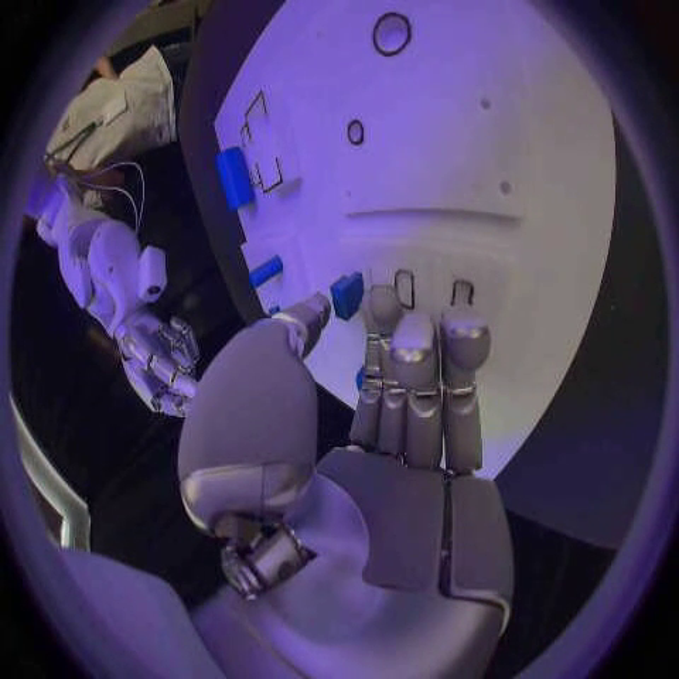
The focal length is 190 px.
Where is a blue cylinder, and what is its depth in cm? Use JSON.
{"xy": [272, 268], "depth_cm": 19.5}
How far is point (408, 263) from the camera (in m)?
0.11
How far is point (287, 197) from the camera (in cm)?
16.1
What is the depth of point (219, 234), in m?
0.37
